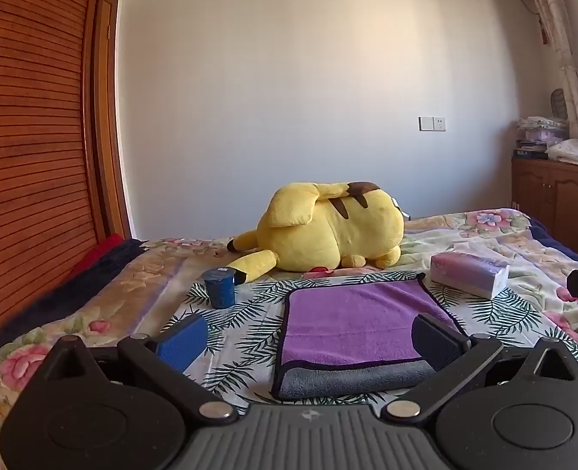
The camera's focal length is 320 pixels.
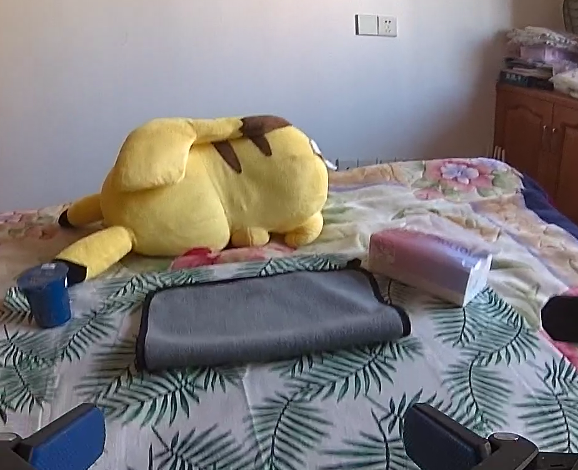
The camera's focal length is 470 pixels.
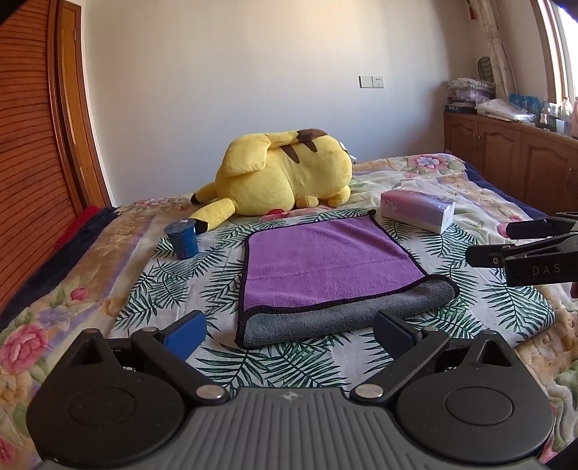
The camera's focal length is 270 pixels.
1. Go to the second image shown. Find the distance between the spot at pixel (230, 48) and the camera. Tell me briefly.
Looks like 62.8in.
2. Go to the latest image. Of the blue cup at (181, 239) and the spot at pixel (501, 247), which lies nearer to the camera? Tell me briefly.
Looks like the spot at pixel (501, 247).
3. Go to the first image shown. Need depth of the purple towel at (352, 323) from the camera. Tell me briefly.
The depth is 19.3in.
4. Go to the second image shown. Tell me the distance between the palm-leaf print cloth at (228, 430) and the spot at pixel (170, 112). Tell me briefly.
Straight line: 57.6in.
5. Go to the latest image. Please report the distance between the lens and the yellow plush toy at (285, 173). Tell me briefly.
Maybe 26.9in.
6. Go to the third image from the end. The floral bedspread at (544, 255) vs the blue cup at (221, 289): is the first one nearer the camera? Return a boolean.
false
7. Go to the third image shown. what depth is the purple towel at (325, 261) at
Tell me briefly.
Estimated at 17.5in.
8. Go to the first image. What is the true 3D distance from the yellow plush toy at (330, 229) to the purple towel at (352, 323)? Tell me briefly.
I'd say 12.8in.
